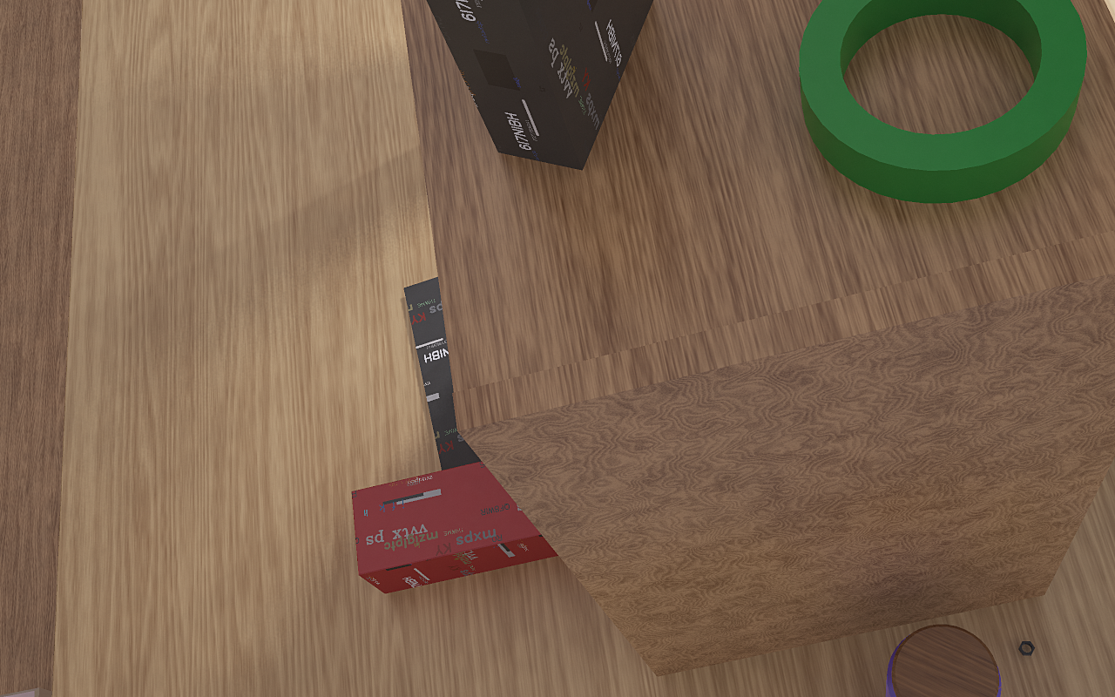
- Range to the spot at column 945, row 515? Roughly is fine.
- 709 millimetres
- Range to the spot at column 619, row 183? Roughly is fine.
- 532 millimetres
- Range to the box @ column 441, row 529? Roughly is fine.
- 991 millimetres
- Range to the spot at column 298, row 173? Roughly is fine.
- 1249 millimetres
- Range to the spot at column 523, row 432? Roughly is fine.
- 511 millimetres
